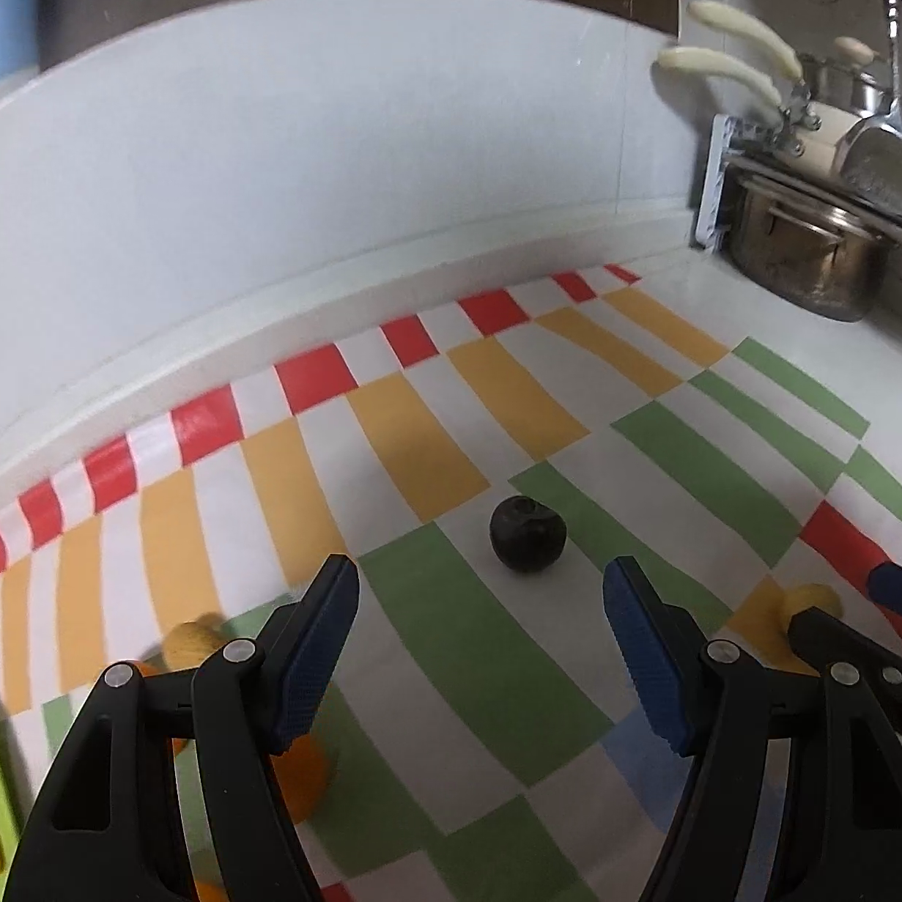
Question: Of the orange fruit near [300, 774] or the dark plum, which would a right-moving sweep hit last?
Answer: the dark plum

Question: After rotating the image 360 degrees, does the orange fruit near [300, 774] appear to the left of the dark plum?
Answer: yes

